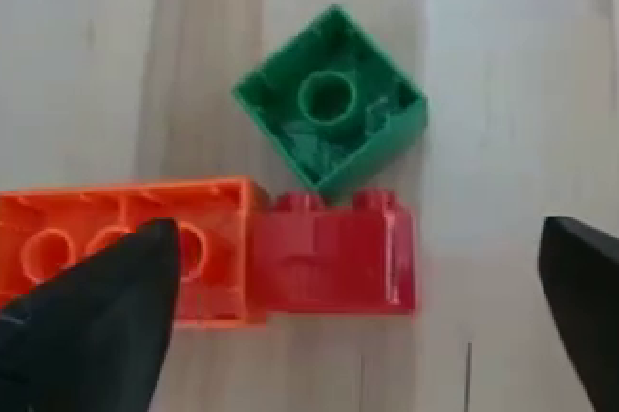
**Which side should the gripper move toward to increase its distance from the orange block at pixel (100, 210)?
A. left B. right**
B

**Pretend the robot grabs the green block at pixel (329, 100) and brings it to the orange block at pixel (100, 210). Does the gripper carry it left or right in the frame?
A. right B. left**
B

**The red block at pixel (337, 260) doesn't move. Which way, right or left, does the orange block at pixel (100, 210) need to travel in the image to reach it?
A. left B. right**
B

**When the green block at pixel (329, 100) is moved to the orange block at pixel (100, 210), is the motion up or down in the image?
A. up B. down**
B

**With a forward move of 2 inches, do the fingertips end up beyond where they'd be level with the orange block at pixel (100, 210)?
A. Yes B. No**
A

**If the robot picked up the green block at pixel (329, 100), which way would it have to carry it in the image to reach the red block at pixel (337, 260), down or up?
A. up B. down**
B

